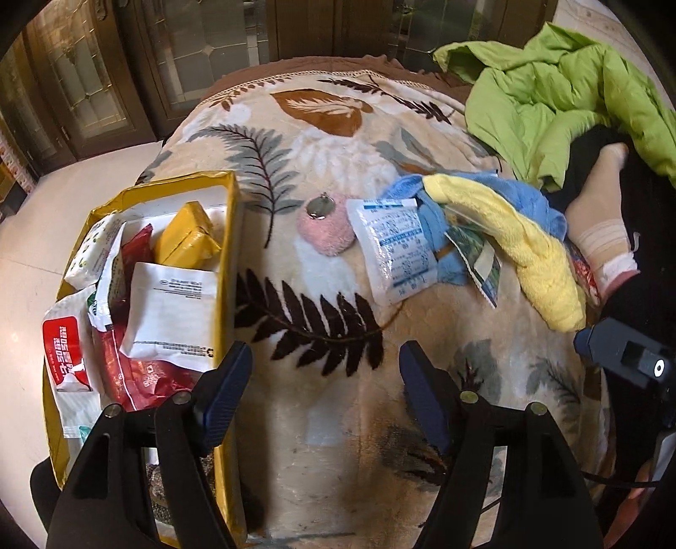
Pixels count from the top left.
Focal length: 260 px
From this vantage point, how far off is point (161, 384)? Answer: 5.4 in
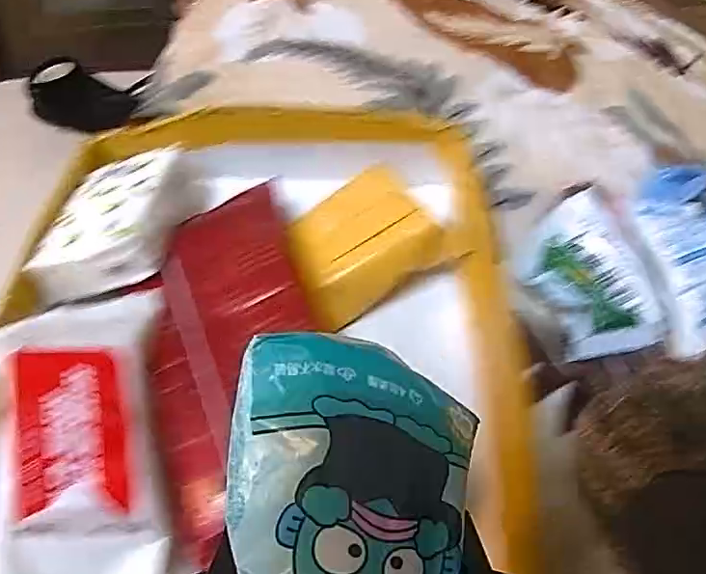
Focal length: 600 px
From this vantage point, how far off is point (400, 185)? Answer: 9.8 in
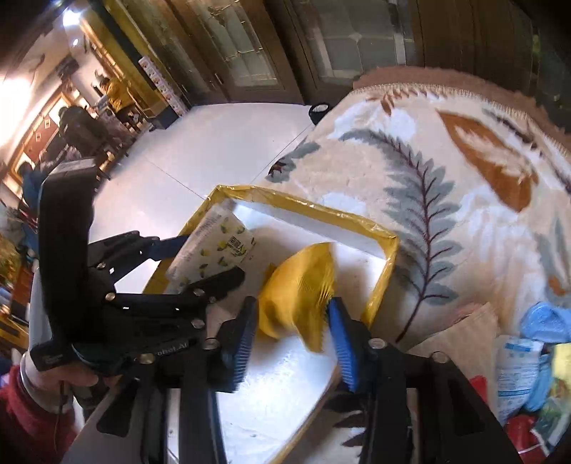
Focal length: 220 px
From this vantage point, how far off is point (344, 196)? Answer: 7.6 in
